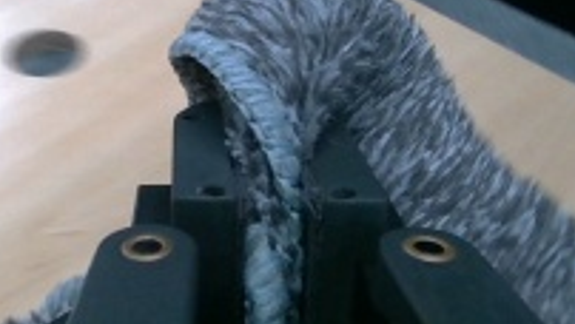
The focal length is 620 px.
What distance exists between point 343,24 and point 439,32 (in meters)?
0.363

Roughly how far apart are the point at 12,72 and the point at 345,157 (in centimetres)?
34.3

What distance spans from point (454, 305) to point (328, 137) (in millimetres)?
44

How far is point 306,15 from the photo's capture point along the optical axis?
11.8 centimetres

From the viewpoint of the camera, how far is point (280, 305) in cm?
8.7

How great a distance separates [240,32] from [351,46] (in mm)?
29

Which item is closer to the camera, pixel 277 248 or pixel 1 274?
pixel 277 248

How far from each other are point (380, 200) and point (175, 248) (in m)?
0.029

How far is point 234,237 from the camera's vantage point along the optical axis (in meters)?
0.084

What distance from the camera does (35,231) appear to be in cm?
30.6

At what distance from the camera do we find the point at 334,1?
0.416 ft

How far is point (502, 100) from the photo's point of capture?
0.425 metres

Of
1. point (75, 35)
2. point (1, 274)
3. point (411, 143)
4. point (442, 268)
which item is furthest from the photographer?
point (75, 35)

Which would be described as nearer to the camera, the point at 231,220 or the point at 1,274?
the point at 231,220

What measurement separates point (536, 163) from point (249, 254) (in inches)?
13.31

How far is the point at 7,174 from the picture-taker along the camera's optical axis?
326mm

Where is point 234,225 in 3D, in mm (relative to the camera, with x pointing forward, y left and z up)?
(84, 7, -9)

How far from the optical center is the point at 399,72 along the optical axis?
0.145 m

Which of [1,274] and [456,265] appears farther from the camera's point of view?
[1,274]

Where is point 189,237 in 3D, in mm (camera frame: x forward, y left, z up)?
(78, 13, -10)

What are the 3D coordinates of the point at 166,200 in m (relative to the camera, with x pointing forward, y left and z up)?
(0.096, 0.019, -0.006)

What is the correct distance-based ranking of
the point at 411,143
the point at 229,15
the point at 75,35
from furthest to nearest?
the point at 75,35 > the point at 411,143 > the point at 229,15

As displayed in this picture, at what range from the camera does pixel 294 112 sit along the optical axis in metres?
0.102
